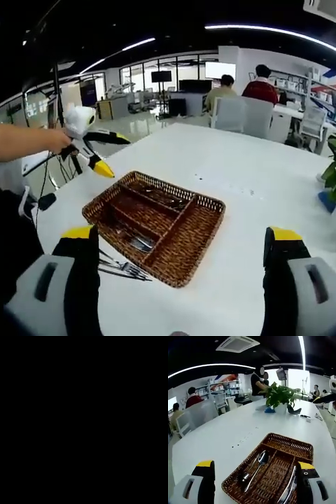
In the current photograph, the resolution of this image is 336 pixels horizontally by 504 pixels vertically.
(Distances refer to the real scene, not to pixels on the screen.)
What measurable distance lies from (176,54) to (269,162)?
6013 mm

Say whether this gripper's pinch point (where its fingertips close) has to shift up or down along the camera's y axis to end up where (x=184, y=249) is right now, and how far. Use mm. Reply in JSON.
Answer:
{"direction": "down", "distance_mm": 148}

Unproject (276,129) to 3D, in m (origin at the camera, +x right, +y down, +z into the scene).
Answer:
(1.898, -0.677, 2.014)

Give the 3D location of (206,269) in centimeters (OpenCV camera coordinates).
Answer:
(8.3, 23.5, 27.2)

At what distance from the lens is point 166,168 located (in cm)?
63.6

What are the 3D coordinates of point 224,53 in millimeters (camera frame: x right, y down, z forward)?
(1819, -3822, 3551)

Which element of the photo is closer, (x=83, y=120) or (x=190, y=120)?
(x=83, y=120)

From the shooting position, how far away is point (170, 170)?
615 millimetres

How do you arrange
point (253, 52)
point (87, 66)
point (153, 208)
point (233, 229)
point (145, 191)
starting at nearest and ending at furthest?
1. point (233, 229)
2. point (153, 208)
3. point (145, 191)
4. point (253, 52)
5. point (87, 66)

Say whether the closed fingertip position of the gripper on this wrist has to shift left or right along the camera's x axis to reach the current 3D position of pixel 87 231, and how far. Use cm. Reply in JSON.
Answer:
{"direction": "left", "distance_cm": 8.3}

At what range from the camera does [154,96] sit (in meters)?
5.558

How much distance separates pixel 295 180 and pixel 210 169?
428 mm

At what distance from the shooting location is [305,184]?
0.461 metres

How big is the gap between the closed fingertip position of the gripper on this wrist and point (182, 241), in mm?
251

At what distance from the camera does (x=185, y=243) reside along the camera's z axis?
335 millimetres

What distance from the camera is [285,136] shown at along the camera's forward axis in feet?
6.543

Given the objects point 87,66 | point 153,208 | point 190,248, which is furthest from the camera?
point 87,66

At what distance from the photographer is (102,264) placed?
287 mm

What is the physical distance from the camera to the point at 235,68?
218.9 cm

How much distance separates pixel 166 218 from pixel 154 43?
5572 mm

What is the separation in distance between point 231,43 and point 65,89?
693.1 centimetres

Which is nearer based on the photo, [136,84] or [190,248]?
[190,248]

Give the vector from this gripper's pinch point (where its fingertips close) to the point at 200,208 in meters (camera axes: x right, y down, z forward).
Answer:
(0.075, 0.072, 0.296)

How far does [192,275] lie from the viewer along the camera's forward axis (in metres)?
0.242

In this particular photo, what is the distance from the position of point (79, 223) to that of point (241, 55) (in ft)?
18.007

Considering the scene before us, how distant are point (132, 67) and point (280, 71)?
5.871 m
